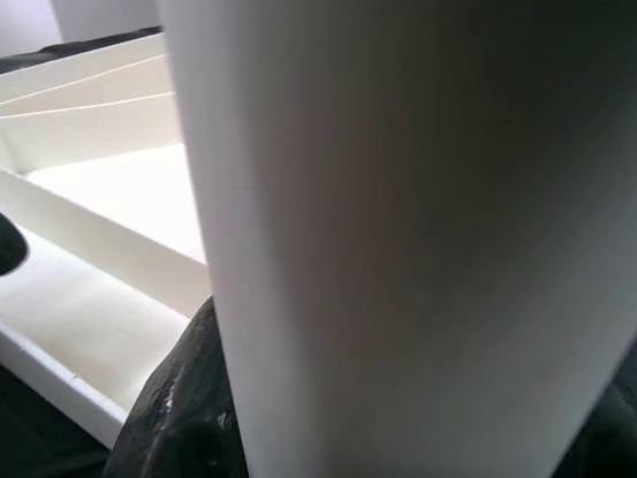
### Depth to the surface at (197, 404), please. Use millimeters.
61

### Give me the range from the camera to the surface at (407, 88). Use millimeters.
43

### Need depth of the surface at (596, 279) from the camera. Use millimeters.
55

